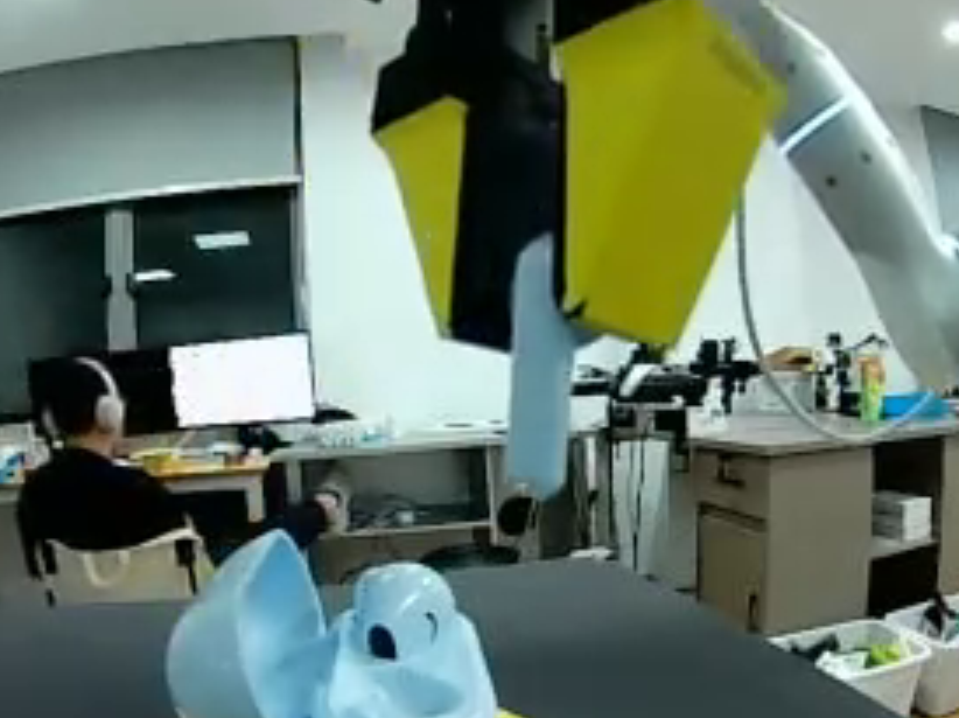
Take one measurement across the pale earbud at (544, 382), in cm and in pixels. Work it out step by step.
Actual size ≈ 3.1 cm
Edges: (542, 499), (547, 236)
Size in the image = √((547 - 542)² + (499 - 236)²) = 263 px
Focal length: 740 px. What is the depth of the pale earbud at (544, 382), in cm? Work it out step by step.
Distance = focal length × actual size / size in the image = 740 × 3.1 / 263 = 8.7 cm
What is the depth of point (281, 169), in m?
2.939
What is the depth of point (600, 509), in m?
2.641
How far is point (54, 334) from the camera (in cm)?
295.9
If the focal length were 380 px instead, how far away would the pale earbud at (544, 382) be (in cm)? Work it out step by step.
Distance = focal length × actual size / size in the image = 380 × 3.1 / 263 = 4.5 cm
